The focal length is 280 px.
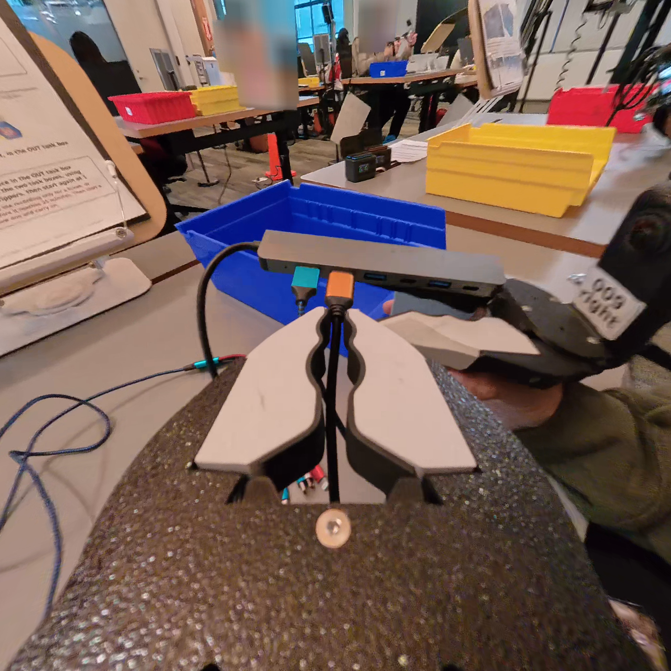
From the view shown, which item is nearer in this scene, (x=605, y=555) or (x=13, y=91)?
(x=605, y=555)

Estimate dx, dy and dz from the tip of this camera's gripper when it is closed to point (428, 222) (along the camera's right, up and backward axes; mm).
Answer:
(122, 136, -224)

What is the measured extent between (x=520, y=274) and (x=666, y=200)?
29.8cm

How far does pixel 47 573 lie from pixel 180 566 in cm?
26.7

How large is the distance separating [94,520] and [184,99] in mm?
1909

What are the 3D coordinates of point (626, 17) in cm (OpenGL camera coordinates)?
(456.1, 497.8, -441.4)

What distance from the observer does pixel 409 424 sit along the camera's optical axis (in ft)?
0.24

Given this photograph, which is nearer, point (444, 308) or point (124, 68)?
point (444, 308)

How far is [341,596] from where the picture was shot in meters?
0.04

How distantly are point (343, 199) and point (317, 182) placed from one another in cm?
37.3

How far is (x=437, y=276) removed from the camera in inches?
6.09

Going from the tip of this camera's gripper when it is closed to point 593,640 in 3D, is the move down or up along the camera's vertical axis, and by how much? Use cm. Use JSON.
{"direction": "down", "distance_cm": 5.2}

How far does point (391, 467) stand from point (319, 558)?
2.6 centimetres

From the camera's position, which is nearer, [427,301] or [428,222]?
[427,301]

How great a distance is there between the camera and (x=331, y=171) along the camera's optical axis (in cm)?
80.7

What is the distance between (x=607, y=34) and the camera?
261.8 cm

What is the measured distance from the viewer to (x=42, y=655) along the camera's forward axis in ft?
0.13

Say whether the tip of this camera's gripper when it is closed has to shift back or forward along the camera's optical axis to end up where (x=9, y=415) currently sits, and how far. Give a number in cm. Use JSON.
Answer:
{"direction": "forward", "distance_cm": 15.2}

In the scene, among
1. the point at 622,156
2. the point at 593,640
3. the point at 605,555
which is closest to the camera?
the point at 593,640

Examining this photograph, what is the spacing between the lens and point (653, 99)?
669 millimetres

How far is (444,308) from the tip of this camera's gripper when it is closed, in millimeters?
82

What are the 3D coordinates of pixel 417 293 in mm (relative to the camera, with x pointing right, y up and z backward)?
(52, 26, -178)

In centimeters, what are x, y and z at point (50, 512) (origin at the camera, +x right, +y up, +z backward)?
(-22.6, -14.0, -22.3)

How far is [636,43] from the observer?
1.63 metres

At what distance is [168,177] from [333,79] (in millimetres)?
3125

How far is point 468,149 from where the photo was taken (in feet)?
1.72

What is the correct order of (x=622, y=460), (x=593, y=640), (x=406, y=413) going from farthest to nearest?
(x=622, y=460)
(x=406, y=413)
(x=593, y=640)
